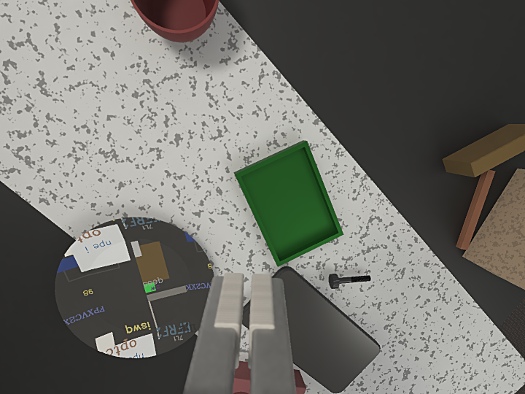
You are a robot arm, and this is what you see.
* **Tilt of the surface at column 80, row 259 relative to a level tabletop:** 21°
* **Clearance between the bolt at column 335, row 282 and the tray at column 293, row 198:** 3.5 centimeters
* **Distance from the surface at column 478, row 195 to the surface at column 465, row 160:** 5.9 centimeters
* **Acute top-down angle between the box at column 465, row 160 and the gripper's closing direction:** 28°
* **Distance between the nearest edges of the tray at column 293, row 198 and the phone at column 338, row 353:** 0.7 centimeters
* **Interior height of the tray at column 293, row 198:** 0.8 centimeters
